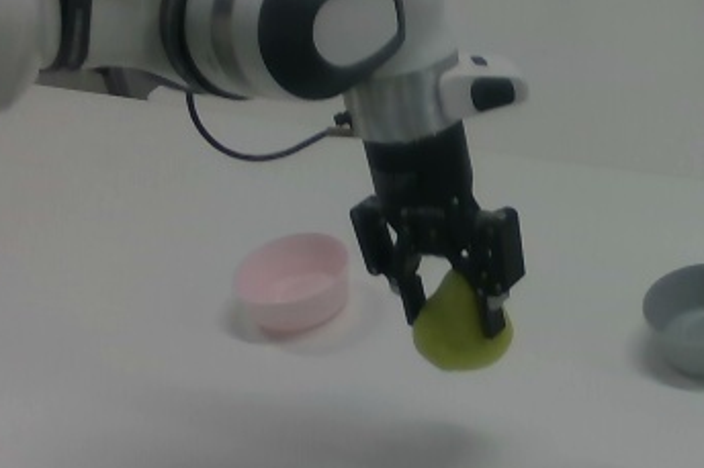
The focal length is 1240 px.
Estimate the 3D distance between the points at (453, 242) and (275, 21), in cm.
23.8
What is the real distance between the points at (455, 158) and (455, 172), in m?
0.01
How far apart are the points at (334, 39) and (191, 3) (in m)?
0.10
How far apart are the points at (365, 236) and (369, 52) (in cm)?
21.5
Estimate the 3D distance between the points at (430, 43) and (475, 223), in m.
0.14
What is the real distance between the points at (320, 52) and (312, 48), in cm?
0.6
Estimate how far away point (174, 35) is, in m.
0.80
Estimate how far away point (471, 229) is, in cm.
93.1
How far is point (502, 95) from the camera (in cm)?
88.4
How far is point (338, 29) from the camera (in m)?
0.77
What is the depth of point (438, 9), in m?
0.86
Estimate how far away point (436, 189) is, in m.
0.89
